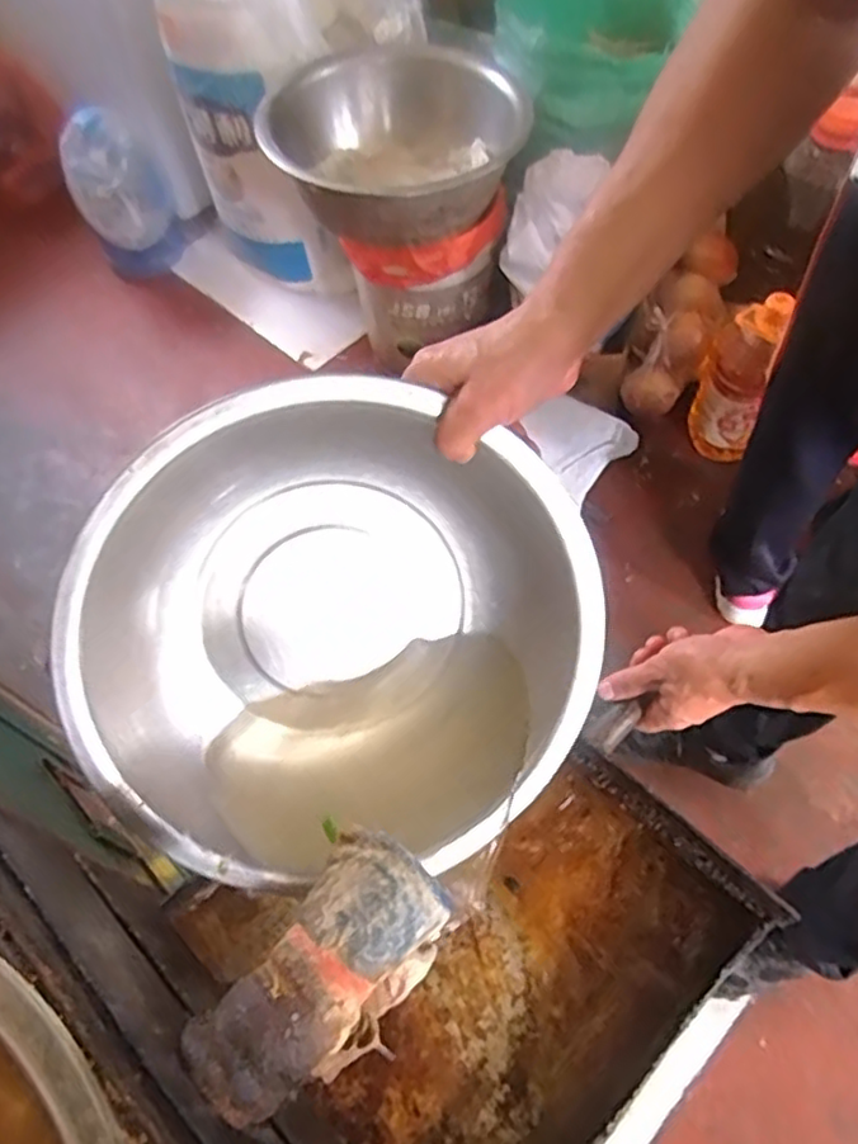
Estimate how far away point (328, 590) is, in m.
0.478
